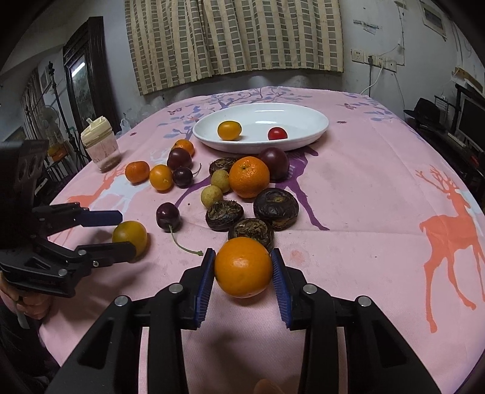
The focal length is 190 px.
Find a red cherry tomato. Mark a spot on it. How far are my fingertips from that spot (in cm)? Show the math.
Where the fingertips would meet: pixel (245, 258), depth ≈ 12.9 cm
Red cherry tomato: pixel (277, 133), depth ≈ 26.5 cm
Ahead = object depth - fingertip depth = 26.5 - 12.9 = 13.6 cm
Right of the fingertips ≈ 5.1 cm
Down from the fingertips ≈ -14.7 cm
Straight-line distance = sqrt(ahead^2 + right^2 + down^2) = sqrt(13.6^2 + 5.1^2 + (-14.7)^2) = 20.7 cm
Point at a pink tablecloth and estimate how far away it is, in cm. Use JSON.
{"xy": [364, 188], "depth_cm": 19.2}
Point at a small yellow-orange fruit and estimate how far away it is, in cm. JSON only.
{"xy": [229, 130], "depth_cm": 29.4}
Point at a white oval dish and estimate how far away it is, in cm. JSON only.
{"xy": [315, 133], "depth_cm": 24.2}
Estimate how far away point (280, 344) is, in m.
0.10
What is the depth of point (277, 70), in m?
0.92
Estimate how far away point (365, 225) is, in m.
0.15
